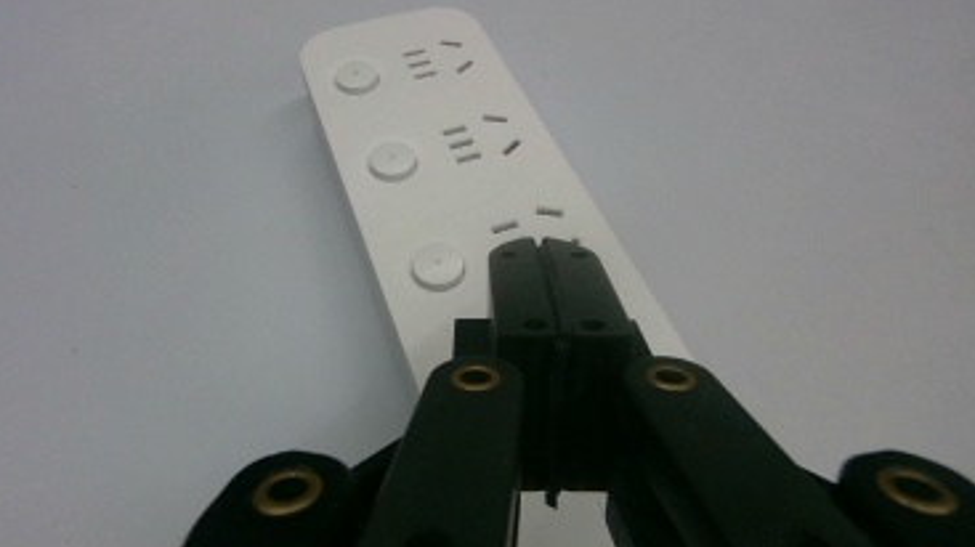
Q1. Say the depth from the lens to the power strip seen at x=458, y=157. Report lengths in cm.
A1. 18 cm, roughly.

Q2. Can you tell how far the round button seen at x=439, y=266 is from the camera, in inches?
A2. 6 in from the camera.

